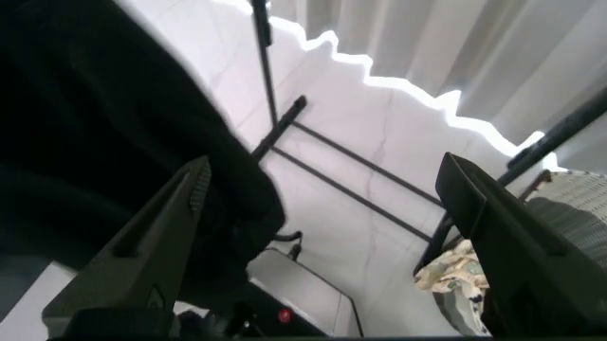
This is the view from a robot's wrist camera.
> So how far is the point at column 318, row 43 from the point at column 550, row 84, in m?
Close to 0.890 m.
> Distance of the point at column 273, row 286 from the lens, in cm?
Close to 76.9 cm.
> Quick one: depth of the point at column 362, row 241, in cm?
Its depth is about 106.9 cm.
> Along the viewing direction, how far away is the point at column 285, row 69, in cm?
Around 138.4 cm.
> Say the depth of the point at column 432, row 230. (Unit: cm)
Around 107.7 cm.
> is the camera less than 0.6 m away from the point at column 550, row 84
no
